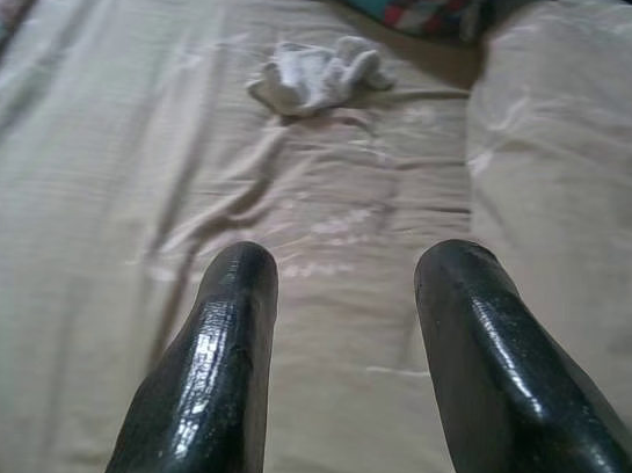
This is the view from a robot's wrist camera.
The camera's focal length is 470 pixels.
Is the camera more than 0.3 m away from pixel column 43, row 164? -> Yes.
Taking depth into account, what's the distance between pixel column 581, row 266 and the white cloth at column 316, row 74? Tell me briefly. -> 0.437 m
Estimate the camera's range to the white cloth at column 316, row 74. Tell me briefly. -> 0.638 m from the camera.
